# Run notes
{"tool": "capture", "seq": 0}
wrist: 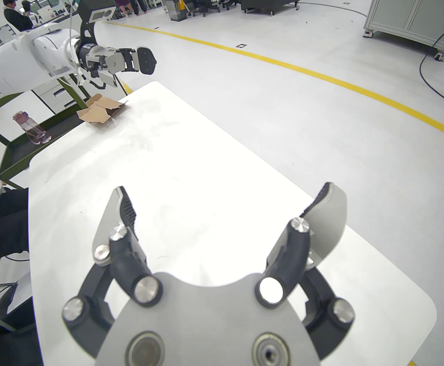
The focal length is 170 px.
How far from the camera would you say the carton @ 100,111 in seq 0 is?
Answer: 58.6 cm
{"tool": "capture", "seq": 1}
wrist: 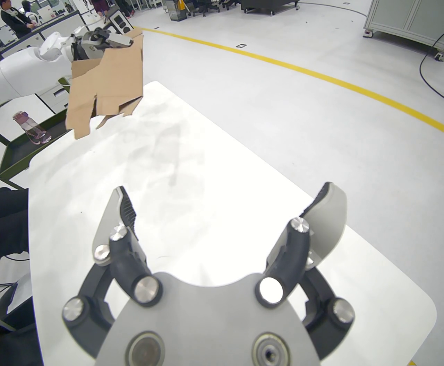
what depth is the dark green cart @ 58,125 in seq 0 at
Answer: 84.5 cm
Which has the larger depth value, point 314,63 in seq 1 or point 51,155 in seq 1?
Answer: point 314,63 in seq 1
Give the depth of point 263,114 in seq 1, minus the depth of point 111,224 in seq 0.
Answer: 131.7 cm
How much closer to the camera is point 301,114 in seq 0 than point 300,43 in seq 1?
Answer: 72.1 cm
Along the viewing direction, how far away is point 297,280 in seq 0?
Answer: 6.0 cm
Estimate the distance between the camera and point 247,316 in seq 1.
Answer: 5.0 cm
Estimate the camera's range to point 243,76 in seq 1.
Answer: 177.7 cm
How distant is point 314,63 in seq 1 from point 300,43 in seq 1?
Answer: 57.7 cm
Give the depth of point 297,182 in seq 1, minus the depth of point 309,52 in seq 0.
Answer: -86.0 cm
